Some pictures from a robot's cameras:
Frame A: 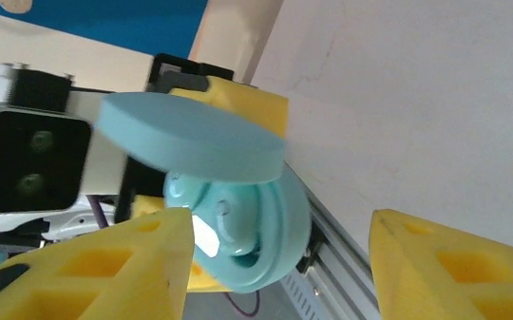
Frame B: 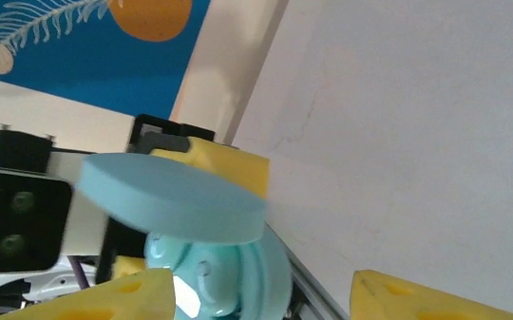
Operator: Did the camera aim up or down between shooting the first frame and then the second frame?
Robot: Up
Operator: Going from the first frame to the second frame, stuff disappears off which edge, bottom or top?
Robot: Bottom
